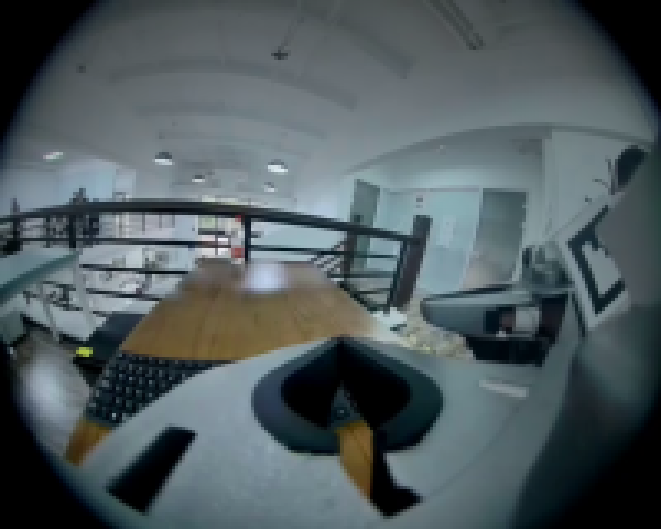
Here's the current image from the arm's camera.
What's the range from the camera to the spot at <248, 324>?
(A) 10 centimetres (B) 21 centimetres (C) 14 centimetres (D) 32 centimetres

(D)

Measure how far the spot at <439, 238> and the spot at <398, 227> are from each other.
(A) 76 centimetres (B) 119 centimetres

(B)

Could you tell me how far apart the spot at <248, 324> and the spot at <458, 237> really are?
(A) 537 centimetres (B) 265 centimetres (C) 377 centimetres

(C)

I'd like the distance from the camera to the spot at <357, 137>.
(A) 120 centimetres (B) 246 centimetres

(B)

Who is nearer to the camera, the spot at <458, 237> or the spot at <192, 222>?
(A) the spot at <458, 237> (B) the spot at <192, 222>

(A)

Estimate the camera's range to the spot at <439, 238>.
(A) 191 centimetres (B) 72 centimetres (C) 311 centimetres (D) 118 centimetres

(C)

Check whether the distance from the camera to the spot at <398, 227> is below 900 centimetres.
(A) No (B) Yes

(B)

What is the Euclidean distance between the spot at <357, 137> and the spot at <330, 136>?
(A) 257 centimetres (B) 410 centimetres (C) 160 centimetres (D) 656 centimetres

(C)

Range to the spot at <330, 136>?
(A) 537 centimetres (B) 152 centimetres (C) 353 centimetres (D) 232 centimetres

(C)

